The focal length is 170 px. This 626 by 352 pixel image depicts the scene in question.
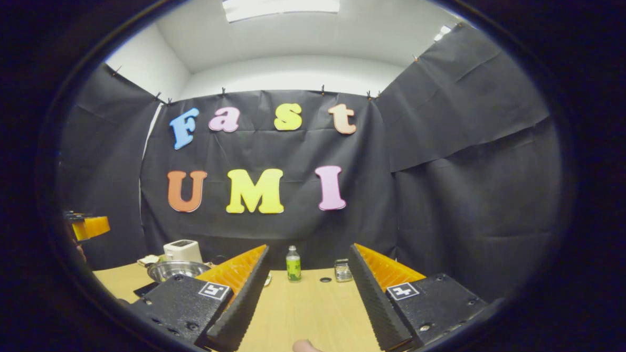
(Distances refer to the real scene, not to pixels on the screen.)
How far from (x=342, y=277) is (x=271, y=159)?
884mm

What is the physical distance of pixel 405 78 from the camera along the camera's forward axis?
0.92 metres

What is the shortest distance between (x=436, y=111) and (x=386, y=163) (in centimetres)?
56.2

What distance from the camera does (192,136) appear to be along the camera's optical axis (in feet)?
3.12

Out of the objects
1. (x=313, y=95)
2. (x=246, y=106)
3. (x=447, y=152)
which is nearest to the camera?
(x=447, y=152)

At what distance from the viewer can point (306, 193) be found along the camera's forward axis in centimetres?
103.1

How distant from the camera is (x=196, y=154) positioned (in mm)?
950

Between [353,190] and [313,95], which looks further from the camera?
[313,95]

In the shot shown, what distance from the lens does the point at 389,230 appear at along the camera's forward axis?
0.97 m

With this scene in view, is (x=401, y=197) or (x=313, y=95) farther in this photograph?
(x=313, y=95)

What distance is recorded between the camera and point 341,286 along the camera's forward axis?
555 millimetres

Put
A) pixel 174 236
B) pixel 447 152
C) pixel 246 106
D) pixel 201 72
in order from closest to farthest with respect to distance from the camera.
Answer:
pixel 447 152 < pixel 174 236 < pixel 246 106 < pixel 201 72

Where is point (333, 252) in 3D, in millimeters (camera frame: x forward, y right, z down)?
(934, 130, 527)

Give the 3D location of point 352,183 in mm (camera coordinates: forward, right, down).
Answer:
(1080, 256, 57)

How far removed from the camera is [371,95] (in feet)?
4.82

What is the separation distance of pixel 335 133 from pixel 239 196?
0.82 metres

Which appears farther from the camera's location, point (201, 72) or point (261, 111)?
point (201, 72)

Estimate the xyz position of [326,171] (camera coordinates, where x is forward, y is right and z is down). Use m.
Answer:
(1.079, 0.086, -0.035)

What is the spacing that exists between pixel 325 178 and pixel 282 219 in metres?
0.39

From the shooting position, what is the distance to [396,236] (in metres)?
0.96

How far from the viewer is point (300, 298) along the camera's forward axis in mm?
470

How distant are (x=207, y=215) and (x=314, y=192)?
0.70 metres

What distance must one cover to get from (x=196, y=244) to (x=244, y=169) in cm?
60.5
